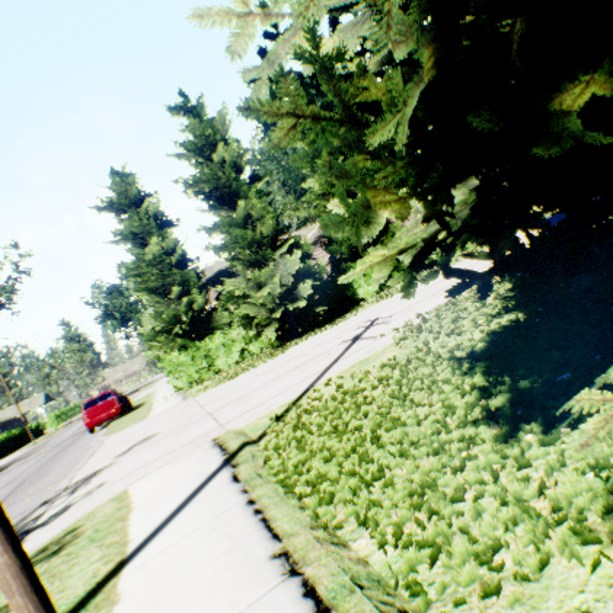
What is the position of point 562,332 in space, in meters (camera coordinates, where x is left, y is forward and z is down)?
(-2.81, 4.77, 0.29)

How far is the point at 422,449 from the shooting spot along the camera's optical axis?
12.1ft

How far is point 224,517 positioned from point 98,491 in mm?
5438

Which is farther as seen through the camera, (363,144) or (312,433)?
(312,433)

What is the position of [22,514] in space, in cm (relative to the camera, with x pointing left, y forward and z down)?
(567, 1042, 423)

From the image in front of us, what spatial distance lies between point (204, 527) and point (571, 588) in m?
3.29

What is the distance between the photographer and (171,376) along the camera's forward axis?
77.3 ft

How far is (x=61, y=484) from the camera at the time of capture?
12.0 m

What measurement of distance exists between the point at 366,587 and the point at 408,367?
4172mm

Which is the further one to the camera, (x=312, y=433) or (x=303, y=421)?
(x=303, y=421)

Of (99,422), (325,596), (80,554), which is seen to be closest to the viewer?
(325,596)

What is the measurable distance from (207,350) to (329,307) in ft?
22.2

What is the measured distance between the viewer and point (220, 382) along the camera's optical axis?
59.7ft

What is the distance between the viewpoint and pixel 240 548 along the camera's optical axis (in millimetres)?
3569

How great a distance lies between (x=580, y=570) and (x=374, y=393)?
14.3 feet

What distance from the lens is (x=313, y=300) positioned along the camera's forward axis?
1040 inches

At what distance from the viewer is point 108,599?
389 cm

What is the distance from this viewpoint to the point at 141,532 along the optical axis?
5.12 metres

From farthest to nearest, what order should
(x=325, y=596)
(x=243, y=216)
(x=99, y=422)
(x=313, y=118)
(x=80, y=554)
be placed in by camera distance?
(x=99, y=422) → (x=243, y=216) → (x=80, y=554) → (x=325, y=596) → (x=313, y=118)

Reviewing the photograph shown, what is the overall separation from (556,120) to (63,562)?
625 cm

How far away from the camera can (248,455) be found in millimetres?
5987

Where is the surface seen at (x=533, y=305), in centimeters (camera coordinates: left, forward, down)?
(-348, 671, -2)

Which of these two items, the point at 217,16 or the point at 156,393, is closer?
the point at 217,16
